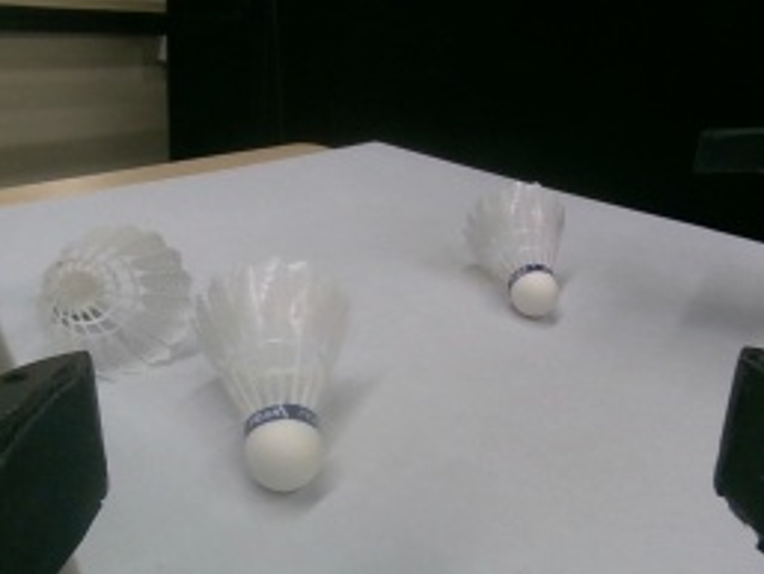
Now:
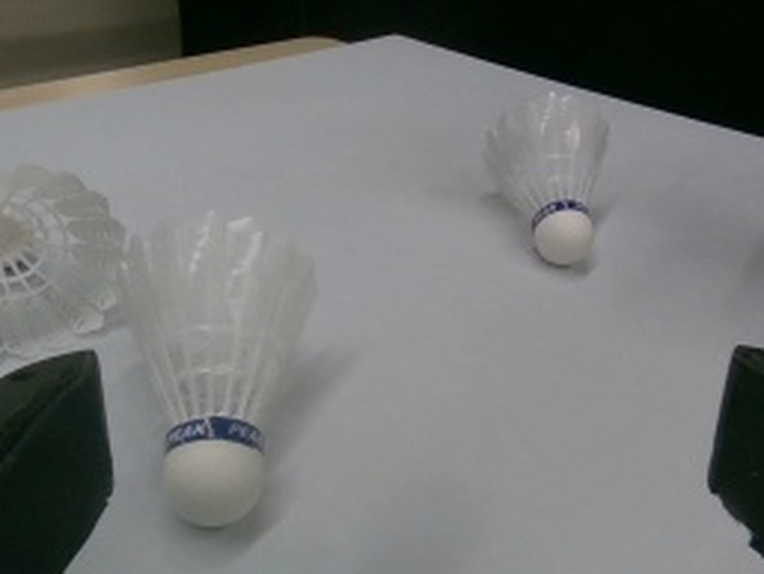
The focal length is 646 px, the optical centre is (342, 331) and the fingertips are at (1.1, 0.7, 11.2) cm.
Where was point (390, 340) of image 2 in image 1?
[403, 370]
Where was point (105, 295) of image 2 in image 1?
[171, 333]
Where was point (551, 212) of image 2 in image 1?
[523, 274]
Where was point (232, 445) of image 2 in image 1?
[300, 424]
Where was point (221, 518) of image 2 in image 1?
[291, 484]
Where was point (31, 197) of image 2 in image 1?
[113, 255]
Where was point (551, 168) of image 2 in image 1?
[521, 240]
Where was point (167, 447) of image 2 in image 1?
[248, 430]
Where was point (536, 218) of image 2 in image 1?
[511, 279]
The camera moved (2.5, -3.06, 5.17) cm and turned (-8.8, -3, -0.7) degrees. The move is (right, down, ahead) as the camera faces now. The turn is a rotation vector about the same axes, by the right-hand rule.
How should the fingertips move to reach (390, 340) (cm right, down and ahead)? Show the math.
Match in image 1: (403, 370)
Lens distortion: small
Corrected for the turn = (403, 370) rotated by (8.8, 3, 0.7) degrees = (438, 271)
Disparity in y = 271 - 340 = -69 px
Pixels from centre = 271 - 331 = -60 px
Depth = (focal length * move down - pixels from centre * move ahead) / disparity = (646 * (-3.06) - (-60) * 5.17) / (-69) = (-1976.76 - (-310.2)) / (-69) = -1666.56 / (-69) = 24.2 cm
Right of the camera = (x - centre x) * depth / focal length = (390 - 342) * 24.2 / 646 = 1.8 cm
Down from the camera = (y - centre y) * depth / focal length = (340 - 331) * 24.2 / 646 = 0.3 cm
From the fingertips = (right, down, depth) - fingertips = (1.8, 0.3, 24.2) - (1.1, 0.7, 11.2) = (0.7, -0.4, 13.0) cm
Would the fingertips close on that exact spot? no
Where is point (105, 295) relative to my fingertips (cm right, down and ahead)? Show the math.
Match in image 1: (171, 333)
Lens distortion: small
Corrected for the turn = (171, 333) rotated by (8.8, 3, 0.7) degrees = (206, 232)
Disparity in x = 206 - 105 = 101 px
Pixels from centre = 206 - 342 = -136 px
Depth = (focal length * move right - pixels from centre * move ahead) / disparity = (646 * 2.5 - (-136) * 5.17) / 101 = (1615 - (-703.12)) / 101 = 2318.12 / 101 = 23.0 cm
Right of the camera = (x - centre x) * depth / focal length = (105 - 342) * 23.0 / 646 = -8.4 cm
Down from the camera = (y - centre y) * depth / focal length = (295 - 331) * 23.0 / 646 = -1.3 cm
From the fingertips = (right, down, depth) - fingertips = (-8.4, -1.3, 23.0) - (1.1, 0.7, 11.2) = (-9.5, -2.0, 11.8) cm
Would the fingertips close on that exact spot? no
